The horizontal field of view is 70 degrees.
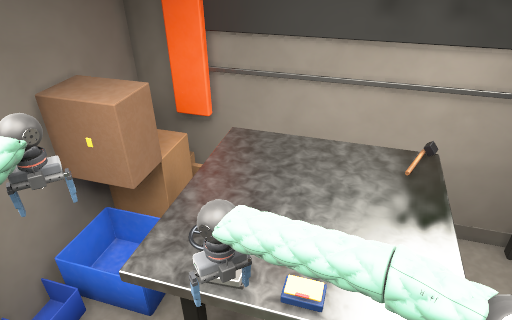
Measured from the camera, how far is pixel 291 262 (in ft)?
1.99

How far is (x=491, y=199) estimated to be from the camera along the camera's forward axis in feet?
7.32

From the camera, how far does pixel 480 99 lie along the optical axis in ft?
6.43

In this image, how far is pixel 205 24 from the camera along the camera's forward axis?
217.4 centimetres

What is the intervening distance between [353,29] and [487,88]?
0.77m

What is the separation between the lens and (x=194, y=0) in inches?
81.53

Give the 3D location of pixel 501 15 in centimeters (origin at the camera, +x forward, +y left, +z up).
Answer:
(172.1, -115.5, 68.0)

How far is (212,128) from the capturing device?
8.450 feet

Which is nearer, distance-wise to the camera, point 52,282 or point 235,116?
point 52,282

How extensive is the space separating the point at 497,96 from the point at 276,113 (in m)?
1.22

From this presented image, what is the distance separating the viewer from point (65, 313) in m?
1.85

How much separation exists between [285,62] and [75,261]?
5.541 ft

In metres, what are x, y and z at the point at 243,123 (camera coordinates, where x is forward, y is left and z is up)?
(2.478, 0.085, 0.247)

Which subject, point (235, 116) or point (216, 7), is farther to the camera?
point (235, 116)

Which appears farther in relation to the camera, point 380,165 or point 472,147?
point 472,147

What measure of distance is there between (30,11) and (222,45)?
99.9 cm

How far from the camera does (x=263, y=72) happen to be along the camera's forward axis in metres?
2.23

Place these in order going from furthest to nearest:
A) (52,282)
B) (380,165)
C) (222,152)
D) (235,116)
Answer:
(235,116) → (52,282) → (222,152) → (380,165)

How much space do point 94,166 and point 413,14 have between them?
1.80m

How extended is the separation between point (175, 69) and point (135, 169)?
77.8cm

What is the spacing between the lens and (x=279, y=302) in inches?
41.64

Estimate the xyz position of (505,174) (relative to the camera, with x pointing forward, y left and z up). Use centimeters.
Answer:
(212.7, -145.0, -8.4)

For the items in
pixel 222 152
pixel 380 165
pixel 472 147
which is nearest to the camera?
pixel 380 165
